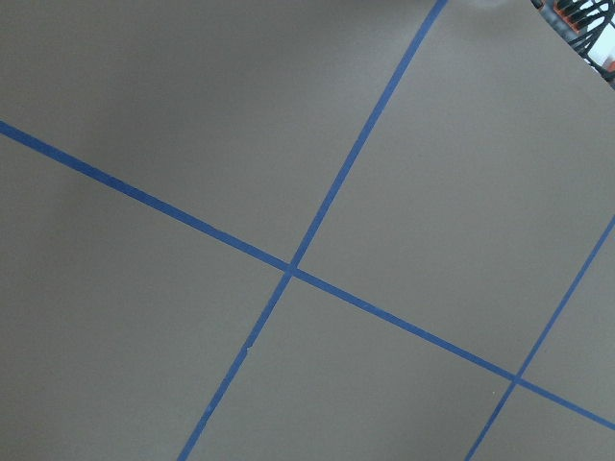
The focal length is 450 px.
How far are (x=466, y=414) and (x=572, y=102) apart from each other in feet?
1.458

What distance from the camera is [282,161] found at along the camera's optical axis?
472 mm

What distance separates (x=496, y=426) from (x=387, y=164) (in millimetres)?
437

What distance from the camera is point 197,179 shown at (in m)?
0.451

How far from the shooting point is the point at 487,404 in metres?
0.643

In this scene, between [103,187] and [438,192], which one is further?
[438,192]

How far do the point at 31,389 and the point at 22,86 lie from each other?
0.294 m

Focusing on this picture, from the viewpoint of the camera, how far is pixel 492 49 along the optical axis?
20.21 inches

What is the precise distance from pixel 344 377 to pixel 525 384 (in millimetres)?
295

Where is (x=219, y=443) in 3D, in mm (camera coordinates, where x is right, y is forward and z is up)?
(-104, 527, -249)

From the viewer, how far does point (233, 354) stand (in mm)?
507

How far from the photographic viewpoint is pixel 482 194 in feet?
1.827

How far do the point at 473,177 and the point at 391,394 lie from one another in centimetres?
29.8

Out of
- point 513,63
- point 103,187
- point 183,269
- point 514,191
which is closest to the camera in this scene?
point 103,187

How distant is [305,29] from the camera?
0.448 meters

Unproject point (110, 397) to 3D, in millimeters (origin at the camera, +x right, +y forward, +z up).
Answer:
(-210, 474, -176)

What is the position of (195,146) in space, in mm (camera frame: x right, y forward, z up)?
(-111, 443, 85)

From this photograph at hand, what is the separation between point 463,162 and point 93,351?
1.522ft

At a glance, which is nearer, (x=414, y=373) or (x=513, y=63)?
(x=513, y=63)

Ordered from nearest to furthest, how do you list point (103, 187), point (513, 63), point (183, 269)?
point (103, 187) < point (183, 269) < point (513, 63)

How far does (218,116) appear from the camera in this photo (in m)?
0.443

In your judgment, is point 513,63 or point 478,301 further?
point 478,301

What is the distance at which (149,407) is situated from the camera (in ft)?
1.609
